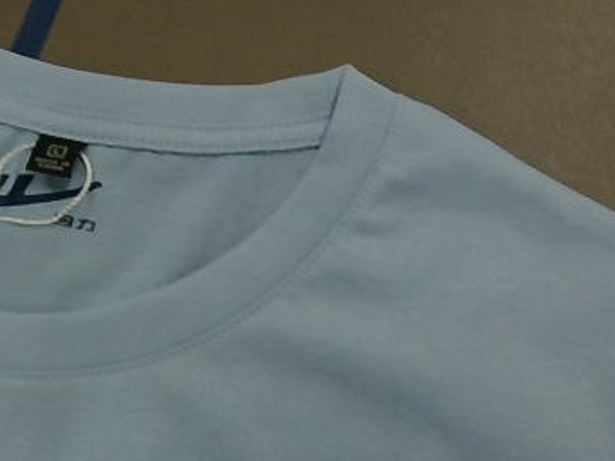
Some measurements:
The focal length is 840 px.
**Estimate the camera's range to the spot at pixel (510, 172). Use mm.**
~256 mm

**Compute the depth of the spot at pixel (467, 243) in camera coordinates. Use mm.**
~248 mm

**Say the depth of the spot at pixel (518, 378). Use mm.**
~235 mm

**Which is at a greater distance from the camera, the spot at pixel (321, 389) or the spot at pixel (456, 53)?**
the spot at pixel (456, 53)

